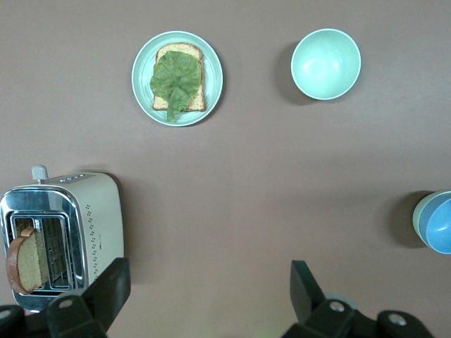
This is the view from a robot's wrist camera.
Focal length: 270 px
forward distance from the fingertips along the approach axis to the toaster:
0.32 meters
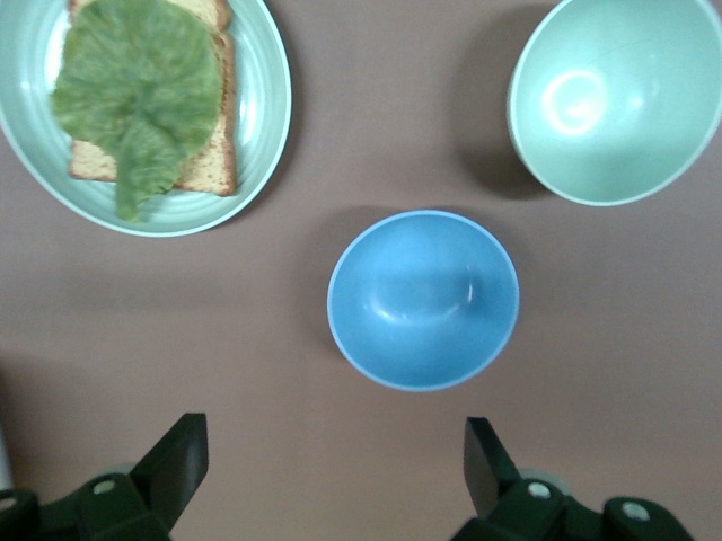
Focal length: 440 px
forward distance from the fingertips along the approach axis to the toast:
0.15 meters
